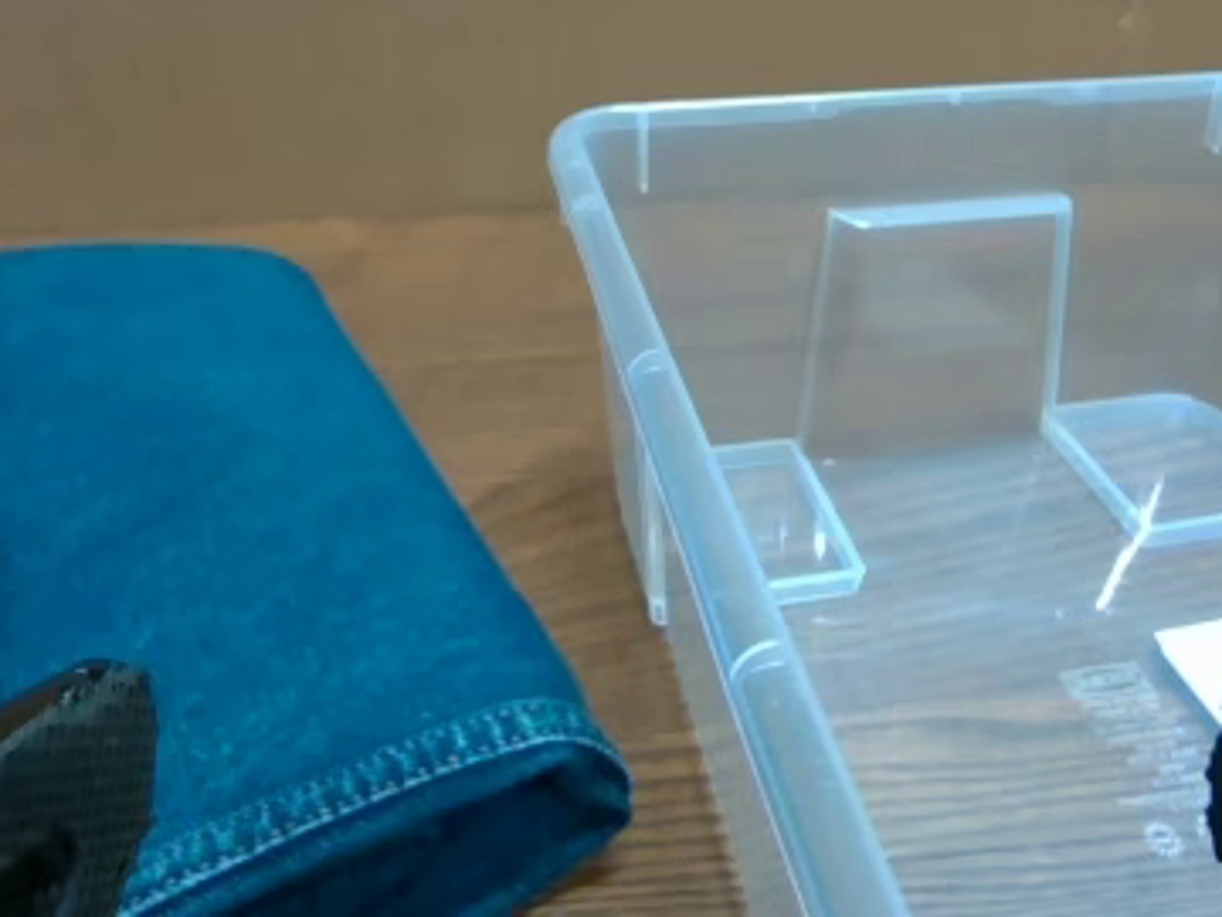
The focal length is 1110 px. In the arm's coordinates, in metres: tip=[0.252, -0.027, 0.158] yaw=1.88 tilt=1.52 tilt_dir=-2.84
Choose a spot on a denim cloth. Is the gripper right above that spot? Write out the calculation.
Denim cloth: at (171, 538)
Spot straight below the gripper: below the picture
Gap right in the picture ≈ -0.130 m
Gap up in the picture ≈ 0.158 m
Picture right, in the arm's axes = (cos(yaw), sin(yaw)) = (cos(1.88), sin(1.88)) = (-0.304, 0.953)
Picture up, in the arm's axes = (-sin(yaw), cos(yaw)) = (-0.953, -0.304)
Move = gap right × picture right + gap up × picture up = -0.130 × (-0.304, 0.953) + 0.158 × (-0.953, -0.304) = (-0.111, -0.172) m
Goal = tip + move = (0.252, -0.027) + (-0.111, -0.172) = (0.141, -0.199) m
Distance to move = √((-0.111)² + (-0.172)²) = 0.205 m
Lined up (within 0.02 m)? 0.205 ≥ 0.02, so no
